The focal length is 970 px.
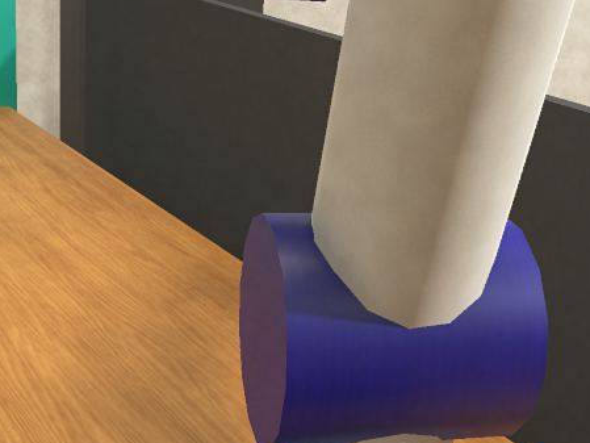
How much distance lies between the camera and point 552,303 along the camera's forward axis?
2.575ft

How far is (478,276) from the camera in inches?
15.52

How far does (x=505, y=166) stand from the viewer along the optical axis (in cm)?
36.0

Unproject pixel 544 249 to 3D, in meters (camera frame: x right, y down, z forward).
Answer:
(0.204, 0.023, 0.785)

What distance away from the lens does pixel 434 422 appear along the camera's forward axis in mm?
412

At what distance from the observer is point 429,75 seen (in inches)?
13.06

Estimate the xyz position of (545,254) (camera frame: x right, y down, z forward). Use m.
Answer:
(0.205, 0.027, 0.784)

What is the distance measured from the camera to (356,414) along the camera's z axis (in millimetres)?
400

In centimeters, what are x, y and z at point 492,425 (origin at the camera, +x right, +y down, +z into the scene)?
(8.7, 9.0, 42.6)

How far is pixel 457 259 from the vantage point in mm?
378

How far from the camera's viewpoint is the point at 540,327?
1.337ft

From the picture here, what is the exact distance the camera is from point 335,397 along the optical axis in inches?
15.44
